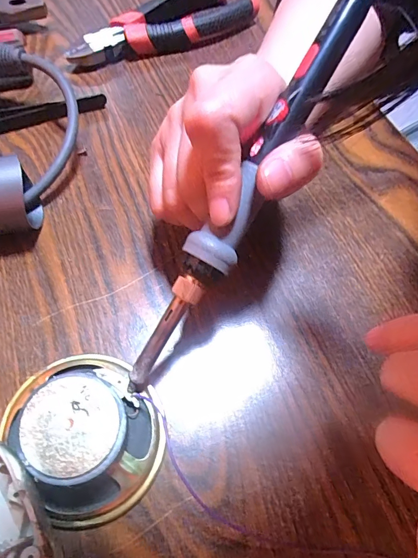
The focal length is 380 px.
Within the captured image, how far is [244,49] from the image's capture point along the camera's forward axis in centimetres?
34.2

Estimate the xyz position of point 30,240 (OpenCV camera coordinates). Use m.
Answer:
(-0.103, -0.022, 0.217)

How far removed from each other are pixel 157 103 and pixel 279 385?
221 millimetres

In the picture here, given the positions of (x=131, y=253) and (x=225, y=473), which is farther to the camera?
(x=131, y=253)

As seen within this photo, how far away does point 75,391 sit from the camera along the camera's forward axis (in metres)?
0.151

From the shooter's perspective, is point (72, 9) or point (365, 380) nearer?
point (365, 380)

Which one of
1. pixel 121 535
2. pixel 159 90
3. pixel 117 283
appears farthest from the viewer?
pixel 159 90

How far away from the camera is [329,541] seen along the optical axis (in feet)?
0.487

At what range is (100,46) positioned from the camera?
30.5cm

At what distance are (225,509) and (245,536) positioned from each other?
0.041ft

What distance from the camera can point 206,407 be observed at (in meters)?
0.176

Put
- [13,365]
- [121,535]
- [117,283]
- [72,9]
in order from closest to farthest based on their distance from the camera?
[121,535] → [13,365] → [117,283] → [72,9]

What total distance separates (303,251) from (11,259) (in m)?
0.167

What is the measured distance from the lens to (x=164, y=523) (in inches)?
5.78

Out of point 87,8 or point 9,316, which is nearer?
point 9,316

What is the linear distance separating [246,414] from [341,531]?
60 mm

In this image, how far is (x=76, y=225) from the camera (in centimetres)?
22.6

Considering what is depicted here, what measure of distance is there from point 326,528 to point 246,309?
0.106m

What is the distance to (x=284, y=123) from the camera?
16.4cm

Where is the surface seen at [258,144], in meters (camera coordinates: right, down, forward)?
(0.020, -0.054, 0.167)

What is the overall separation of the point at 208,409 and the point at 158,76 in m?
0.258

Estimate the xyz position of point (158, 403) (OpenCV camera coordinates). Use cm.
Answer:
(-2.4, 5.9, 17.1)

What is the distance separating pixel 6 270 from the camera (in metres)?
0.206
